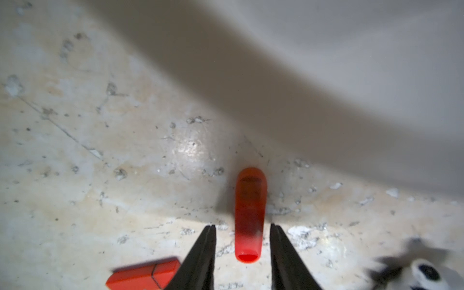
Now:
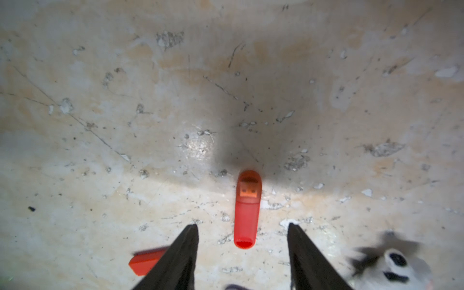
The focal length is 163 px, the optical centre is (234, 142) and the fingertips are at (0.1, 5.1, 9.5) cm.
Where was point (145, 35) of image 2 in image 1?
out of view
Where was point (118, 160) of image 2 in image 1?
[86, 157]
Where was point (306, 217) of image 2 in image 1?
[319, 224]
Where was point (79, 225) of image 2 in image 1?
[43, 238]
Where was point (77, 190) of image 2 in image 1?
[38, 196]
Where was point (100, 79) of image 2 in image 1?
[56, 49]
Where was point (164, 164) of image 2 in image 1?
[146, 162]
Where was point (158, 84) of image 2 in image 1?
[133, 56]
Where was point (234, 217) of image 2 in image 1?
[234, 226]
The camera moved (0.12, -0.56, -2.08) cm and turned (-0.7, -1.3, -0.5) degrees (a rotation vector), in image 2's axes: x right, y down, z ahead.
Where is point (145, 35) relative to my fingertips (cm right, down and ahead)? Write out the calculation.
Match in image 1: out of view, so can't triangulate
Estimated depth: about 8.4 cm
Right of the camera: about -4.6 cm
Down from the camera: about -5.1 cm
Offset = (right, down, depth) - fingertips = (-4.6, -5.1, 8.4) - (0.1, 5.1, 9.5) = (-4.7, -10.2, -1.1) cm
Between the fingers? no
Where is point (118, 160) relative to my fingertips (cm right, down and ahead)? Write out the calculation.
Match in image 1: (86, 157)
Lens distortion: small
With the camera's turn undone = (86, 157) rotated by (0.7, 1.3, 0.5) degrees = (93, 153)
Parallax in x = 93 - 118 = -25 px
Pixels from centre = 93 - 234 = -141 px
Depth = (focal length * move right - pixels from centre * move ahead) / parallax = (163 * 0.12 - (-141) * (-2.08)) / (-25) = (19.56 - 293.28) / (-25) = -273.72 / (-25) = 10.9 cm
Right of the camera = (x - centre x) * depth / focal length = (118 - 234) * 10.9 / 163 = -7.8 cm
Down from the camera = (y - centre y) * depth / focal length = (160 - 142) * 10.9 / 163 = 1.2 cm
Offset = (right, down, depth) - fingertips = (-7.8, 1.2, 10.9) - (0.1, 5.1, 9.5) = (-7.9, -3.9, 1.4) cm
Between the fingers? no
